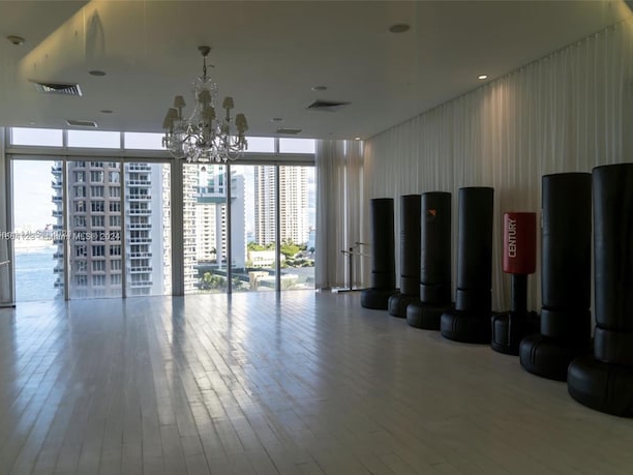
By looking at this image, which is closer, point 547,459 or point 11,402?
point 547,459

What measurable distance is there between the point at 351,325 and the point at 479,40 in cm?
402

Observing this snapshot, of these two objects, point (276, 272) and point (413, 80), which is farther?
point (276, 272)

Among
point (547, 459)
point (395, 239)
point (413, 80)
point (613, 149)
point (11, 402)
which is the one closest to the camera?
point (547, 459)

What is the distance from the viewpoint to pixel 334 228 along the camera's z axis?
11264 mm

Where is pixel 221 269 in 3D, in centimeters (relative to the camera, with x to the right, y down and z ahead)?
(-212, 72, 1081)

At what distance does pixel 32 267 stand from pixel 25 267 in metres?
0.12

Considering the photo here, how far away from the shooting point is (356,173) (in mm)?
11058

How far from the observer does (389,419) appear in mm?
3509

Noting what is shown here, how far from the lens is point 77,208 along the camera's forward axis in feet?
32.3

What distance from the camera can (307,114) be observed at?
26.4ft

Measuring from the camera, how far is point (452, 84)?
6.56 m

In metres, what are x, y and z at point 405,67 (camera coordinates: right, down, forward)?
(1.08, -2.04, 5.78)

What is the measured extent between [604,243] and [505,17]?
7.39ft

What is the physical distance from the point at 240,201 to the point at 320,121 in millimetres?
3161

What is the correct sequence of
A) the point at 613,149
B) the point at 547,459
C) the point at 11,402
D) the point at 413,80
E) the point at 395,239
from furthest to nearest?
the point at 395,239 > the point at 413,80 > the point at 613,149 > the point at 11,402 > the point at 547,459

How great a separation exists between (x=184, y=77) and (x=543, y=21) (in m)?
4.04

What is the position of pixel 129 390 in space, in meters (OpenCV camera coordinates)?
(-1.62, 1.33, 4.18)

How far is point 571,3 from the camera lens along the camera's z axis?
4.27m

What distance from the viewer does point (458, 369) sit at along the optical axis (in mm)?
4724

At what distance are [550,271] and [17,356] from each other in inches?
223

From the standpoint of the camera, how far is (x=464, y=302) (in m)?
6.02

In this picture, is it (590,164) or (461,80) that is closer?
(590,164)
